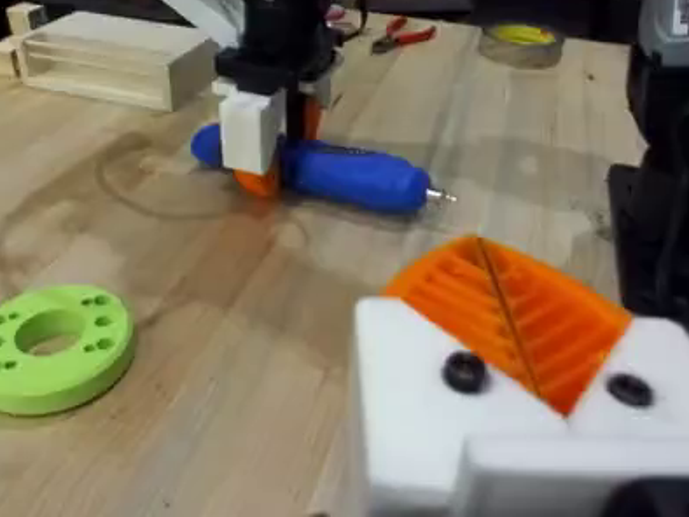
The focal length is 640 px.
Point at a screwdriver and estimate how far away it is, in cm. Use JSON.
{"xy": [368, 179], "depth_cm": 48.5}
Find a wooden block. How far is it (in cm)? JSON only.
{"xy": [104, 56], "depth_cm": 66.0}
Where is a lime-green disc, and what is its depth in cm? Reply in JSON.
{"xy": [28, 379], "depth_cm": 33.0}
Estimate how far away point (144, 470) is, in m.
0.312
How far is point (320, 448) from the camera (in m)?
0.326
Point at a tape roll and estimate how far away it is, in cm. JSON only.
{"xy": [523, 46], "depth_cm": 79.4}
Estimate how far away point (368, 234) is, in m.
0.485
